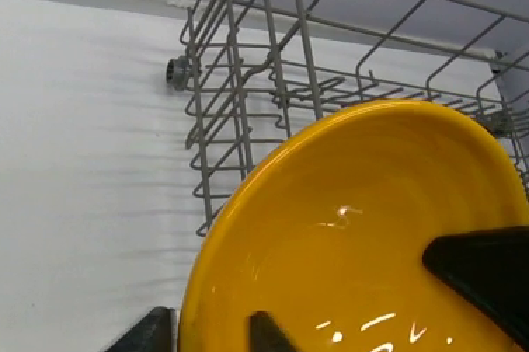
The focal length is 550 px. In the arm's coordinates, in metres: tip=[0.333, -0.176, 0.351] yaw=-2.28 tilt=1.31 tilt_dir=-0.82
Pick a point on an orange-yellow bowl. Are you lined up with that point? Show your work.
Orange-yellow bowl: at (322, 236)
Going straight down, the gripper lands at: (205, 317)
Offset right in the picture ~ 0.045 m
Offset up in the picture ~ 0.036 m
Picture right, in the arm's axes = (cos(yaw), sin(yaw)) = (cos(-2.28), sin(-2.28)) = (-0.651, -0.759)
Picture up, in the arm's axes = (-sin(yaw), cos(yaw)) = (0.759, -0.651)
Move = offset right * picture right + offset up * picture up = 0.045 * (-0.651, -0.759) + 0.036 * (0.759, -0.651) = (-0.002, -0.058) m
Target = tip + move = (0.333, -0.176) + (-0.002, -0.058) = (0.331, -0.234) m
Distance to move = sqrt((-0.002)**2 + (-0.058)**2) = 0.058 m
Lined up (within 0.02 m)? 0.058 >= 0.02, so no
